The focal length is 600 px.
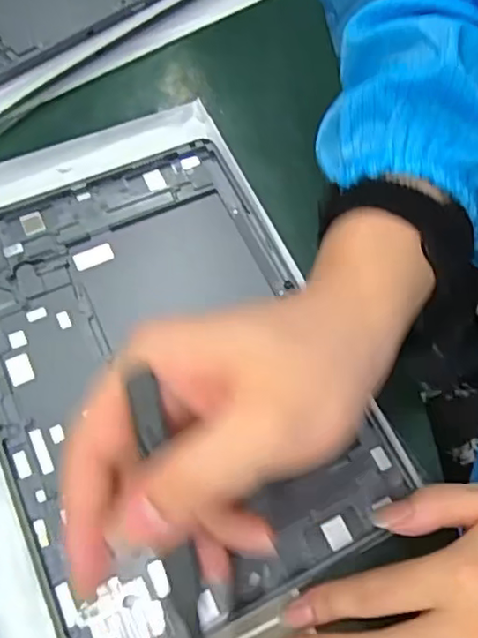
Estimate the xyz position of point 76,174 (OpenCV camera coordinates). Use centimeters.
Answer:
(-9.4, -8.7, 39.5)

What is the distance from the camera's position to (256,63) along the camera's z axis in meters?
0.429

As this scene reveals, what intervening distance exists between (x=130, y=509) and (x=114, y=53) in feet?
1.115

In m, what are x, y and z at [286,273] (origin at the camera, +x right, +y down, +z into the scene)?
(0.029, -0.025, 0.337)

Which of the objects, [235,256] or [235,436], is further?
[235,256]

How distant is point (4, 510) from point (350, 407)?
0.183 metres

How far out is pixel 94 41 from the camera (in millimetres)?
433

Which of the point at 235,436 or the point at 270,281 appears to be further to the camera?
the point at 270,281

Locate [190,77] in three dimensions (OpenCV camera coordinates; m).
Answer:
(-0.027, -0.159, 0.416)

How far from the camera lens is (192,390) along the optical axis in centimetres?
19.5

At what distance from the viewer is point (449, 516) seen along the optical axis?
0.841 feet

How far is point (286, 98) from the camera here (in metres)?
0.416

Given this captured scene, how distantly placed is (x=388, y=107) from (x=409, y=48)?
0.123 feet

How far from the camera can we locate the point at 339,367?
0.659 feet

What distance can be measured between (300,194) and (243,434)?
22.0 centimetres

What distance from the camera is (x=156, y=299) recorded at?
13.30 inches

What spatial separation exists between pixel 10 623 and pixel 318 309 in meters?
0.194

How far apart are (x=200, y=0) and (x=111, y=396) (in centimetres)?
35.4

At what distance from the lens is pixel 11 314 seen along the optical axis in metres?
0.345

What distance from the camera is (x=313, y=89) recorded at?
0.424 meters
